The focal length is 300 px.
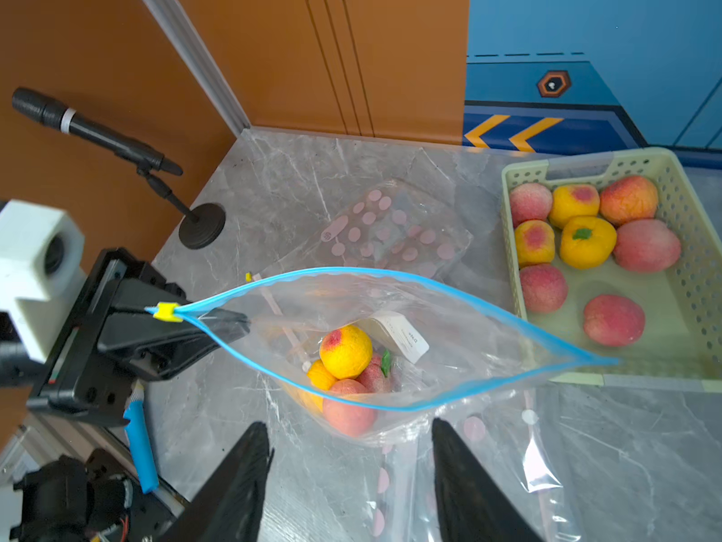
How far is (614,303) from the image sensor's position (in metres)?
0.381

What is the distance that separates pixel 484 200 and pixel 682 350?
317mm

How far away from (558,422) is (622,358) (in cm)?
11.1

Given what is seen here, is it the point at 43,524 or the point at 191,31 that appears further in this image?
the point at 191,31

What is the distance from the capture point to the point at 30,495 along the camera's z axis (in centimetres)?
35.5

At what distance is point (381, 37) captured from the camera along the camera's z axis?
0.525 m

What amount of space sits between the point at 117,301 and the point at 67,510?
385 mm

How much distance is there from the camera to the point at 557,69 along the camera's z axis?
47.0cm

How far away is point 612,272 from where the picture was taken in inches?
17.49

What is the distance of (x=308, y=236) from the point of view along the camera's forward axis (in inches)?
24.06

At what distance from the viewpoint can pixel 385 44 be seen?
53.2cm

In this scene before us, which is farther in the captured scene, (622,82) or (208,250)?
(208,250)

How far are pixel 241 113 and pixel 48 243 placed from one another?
0.831 metres

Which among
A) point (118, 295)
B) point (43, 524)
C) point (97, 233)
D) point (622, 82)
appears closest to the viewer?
point (118, 295)

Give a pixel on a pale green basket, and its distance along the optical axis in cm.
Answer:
[698,220], 37.9 cm

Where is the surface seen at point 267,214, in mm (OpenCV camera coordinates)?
(-209, -118, 665)

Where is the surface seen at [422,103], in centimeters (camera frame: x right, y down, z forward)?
(11.9, -31.1, 60.2)

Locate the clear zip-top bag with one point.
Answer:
(441, 329)

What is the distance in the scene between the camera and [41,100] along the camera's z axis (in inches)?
17.27
